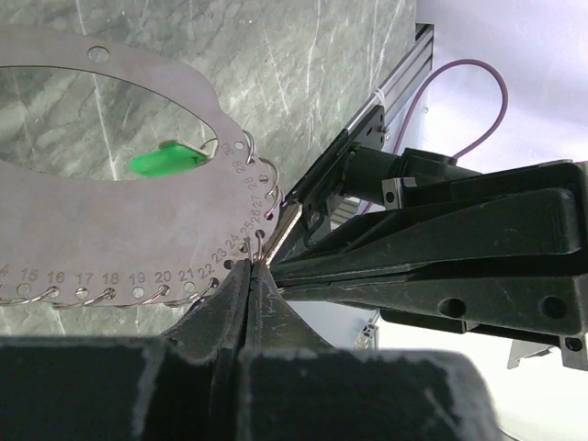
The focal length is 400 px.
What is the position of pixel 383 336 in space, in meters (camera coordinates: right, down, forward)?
(0.208, 0.272, 0.939)

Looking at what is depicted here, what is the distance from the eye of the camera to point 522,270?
150 millimetres

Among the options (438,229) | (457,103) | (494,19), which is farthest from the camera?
(457,103)

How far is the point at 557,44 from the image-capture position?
54.7 cm

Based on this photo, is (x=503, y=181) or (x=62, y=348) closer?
(x=62, y=348)

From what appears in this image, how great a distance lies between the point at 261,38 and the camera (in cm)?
31.0

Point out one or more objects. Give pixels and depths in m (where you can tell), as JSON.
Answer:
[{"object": "flat silver plate", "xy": [18, 230], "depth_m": 0.147}, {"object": "green tag", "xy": [162, 162]}]

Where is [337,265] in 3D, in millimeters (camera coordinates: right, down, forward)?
(18, 19, 166)

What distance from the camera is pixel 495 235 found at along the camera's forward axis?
15.1cm

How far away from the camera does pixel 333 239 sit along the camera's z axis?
7.72 inches

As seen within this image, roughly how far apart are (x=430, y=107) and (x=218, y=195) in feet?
2.097

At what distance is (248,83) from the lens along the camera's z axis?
31.4 cm

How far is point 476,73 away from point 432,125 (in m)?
0.122

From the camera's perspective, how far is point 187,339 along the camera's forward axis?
0.076 meters

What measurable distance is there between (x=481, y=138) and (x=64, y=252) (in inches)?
27.69

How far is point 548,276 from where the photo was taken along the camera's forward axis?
5.65 inches

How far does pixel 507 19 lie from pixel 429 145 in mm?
252

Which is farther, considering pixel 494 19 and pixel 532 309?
pixel 494 19
